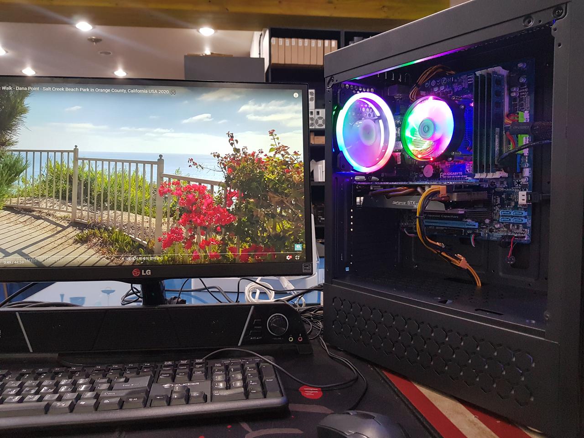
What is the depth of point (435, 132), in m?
0.627
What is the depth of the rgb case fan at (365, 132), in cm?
68.6
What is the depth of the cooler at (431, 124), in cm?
65.5
